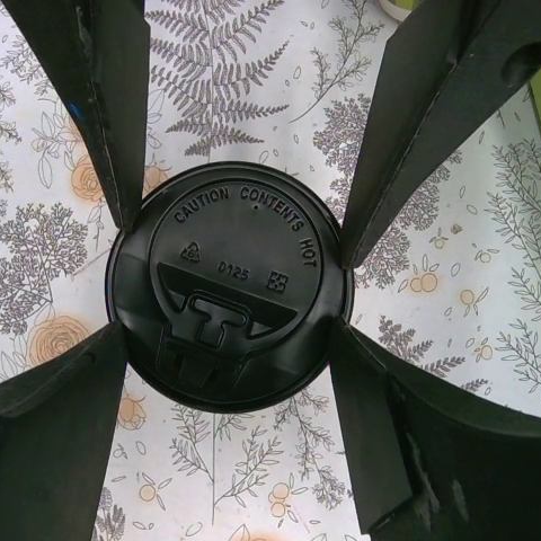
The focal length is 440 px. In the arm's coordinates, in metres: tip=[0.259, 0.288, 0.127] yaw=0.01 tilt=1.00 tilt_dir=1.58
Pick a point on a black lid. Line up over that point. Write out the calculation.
Black lid: pixel (228, 284)
Going straight down, the gripper lands at: (228, 332)
Gap right in the image ≈ -0.001 m
Gap up in the image ≈ 0.016 m
Image right, in the arm's axes = (cos(yaw), sin(yaw)) = (cos(0.01), sin(0.01)) = (1.000, 0.010)
Image up, in the arm's axes = (-sin(yaw), cos(yaw)) = (-0.010, 1.000)
Move = gap right × image right + gap up × image up = -0.001 × (1.000, 0.010) + 0.016 × (-0.010, 1.000) = (-0.001, 0.016) m
Goal = tip + move = (0.259, 0.288) + (-0.001, 0.016) = (0.258, 0.304) m
Distance to move = √((-0.001)² + 0.016²) = 0.016 m
Lined up before the move (within 0.02 m)? 0.016 < 0.02, so yes
